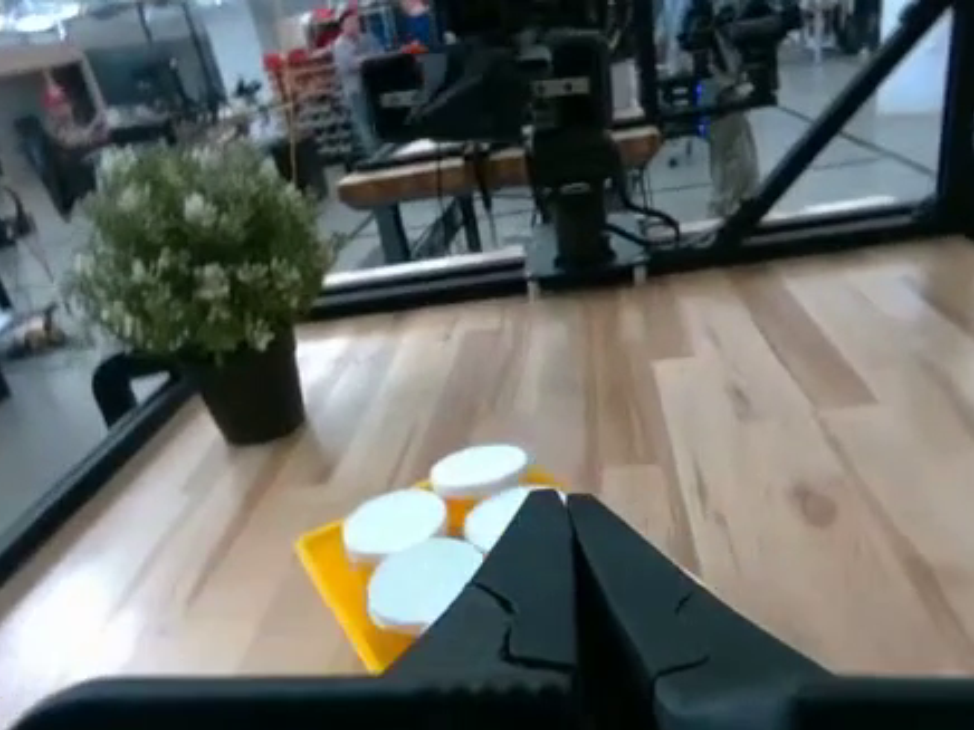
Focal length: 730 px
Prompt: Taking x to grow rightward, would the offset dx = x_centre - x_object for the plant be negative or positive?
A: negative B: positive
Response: B

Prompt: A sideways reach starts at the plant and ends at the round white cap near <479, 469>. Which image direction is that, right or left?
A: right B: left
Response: A

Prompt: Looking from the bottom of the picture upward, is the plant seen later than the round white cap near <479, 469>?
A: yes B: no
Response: A

